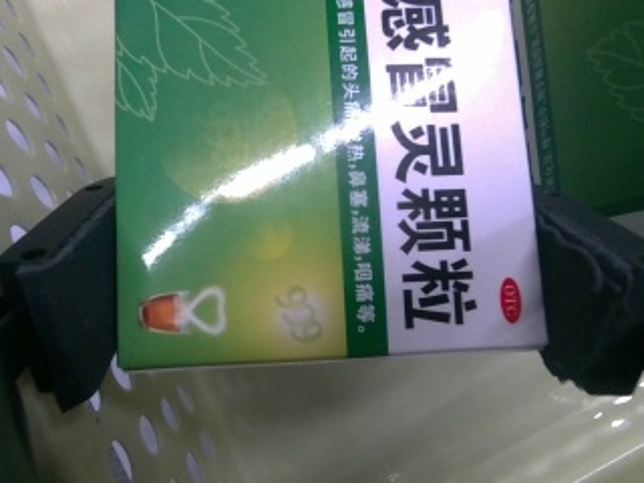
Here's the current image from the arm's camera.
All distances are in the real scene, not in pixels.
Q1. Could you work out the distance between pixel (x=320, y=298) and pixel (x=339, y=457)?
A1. 98 millimetres

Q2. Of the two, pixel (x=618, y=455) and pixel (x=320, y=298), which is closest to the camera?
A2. pixel (x=320, y=298)

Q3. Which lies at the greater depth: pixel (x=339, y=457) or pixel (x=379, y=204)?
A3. pixel (x=339, y=457)

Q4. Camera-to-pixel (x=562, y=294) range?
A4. 71 millimetres

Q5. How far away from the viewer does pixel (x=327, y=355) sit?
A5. 70 millimetres

